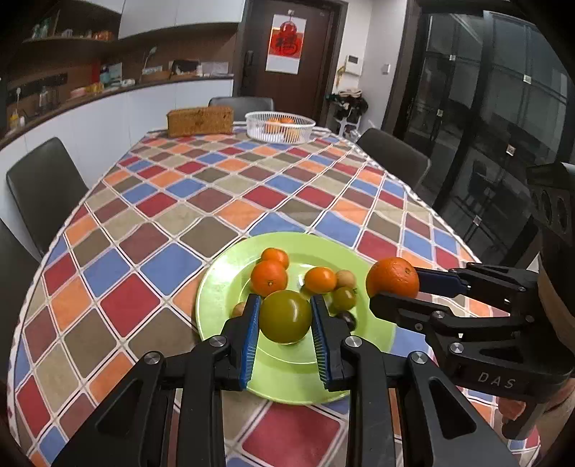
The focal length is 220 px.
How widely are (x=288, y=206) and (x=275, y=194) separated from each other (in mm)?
49

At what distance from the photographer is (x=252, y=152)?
1.977 ft

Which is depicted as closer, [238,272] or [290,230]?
[238,272]

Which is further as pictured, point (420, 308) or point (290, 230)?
point (290, 230)

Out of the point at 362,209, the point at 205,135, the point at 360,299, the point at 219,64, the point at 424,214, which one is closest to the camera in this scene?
the point at 360,299

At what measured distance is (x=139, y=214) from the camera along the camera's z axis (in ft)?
1.091

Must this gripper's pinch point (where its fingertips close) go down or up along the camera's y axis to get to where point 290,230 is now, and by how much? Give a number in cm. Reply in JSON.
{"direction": "up", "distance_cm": 5.7}

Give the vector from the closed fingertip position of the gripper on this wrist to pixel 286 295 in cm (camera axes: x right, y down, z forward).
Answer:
(0.1, -0.9, -2.1)

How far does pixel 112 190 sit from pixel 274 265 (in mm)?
442

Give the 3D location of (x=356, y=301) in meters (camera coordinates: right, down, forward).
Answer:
(0.086, 0.069, 0.252)

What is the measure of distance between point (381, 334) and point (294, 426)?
0.132 m

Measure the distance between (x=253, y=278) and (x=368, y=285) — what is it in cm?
12.6

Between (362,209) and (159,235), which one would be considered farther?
(362,209)

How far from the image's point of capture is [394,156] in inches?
25.98

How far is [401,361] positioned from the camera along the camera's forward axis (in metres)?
0.069

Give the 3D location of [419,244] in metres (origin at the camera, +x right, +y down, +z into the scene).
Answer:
(0.264, 0.000, 0.376)

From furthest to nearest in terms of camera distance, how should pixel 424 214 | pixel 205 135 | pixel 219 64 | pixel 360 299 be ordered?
pixel 219 64 → pixel 205 135 → pixel 424 214 → pixel 360 299

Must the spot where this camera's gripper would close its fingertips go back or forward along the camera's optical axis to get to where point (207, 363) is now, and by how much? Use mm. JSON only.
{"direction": "back", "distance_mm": 65}

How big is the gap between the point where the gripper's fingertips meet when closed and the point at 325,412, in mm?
130

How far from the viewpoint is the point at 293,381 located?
0.169 meters

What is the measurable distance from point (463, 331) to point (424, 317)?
1.12 inches

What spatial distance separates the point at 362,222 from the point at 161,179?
44.5 centimetres

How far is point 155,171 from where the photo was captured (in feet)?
1.521

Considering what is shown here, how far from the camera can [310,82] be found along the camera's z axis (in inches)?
73.54

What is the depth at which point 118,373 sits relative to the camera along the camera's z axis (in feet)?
0.482

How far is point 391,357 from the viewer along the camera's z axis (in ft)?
0.235

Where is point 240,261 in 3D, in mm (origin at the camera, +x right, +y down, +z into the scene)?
(-54, 21, 265)
